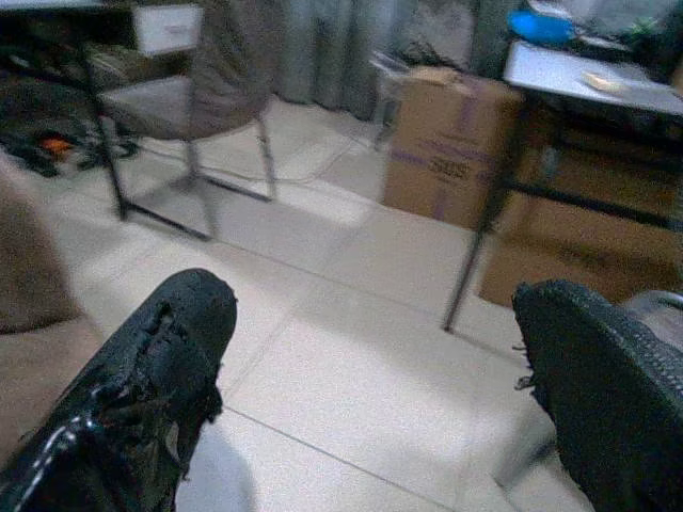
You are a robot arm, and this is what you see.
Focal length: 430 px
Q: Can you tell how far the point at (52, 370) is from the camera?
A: It's about 62.4 cm away.
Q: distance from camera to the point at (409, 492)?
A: It's 87.0 cm away.
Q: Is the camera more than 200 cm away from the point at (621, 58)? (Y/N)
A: N
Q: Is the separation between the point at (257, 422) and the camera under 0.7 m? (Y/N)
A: N
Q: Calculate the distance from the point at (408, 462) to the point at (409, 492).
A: It comes to 6.0 cm.
